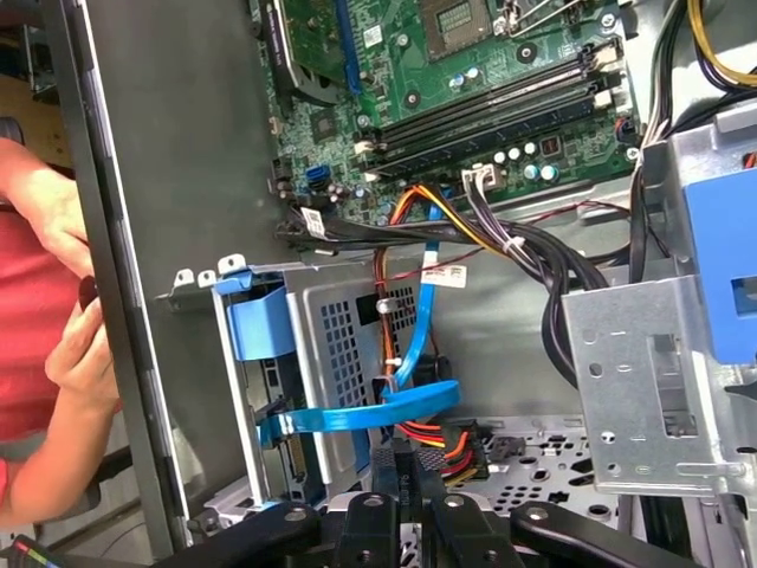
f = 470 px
> Grasp planning: width of the blue carrier at <258, 323>?
2.7 cm
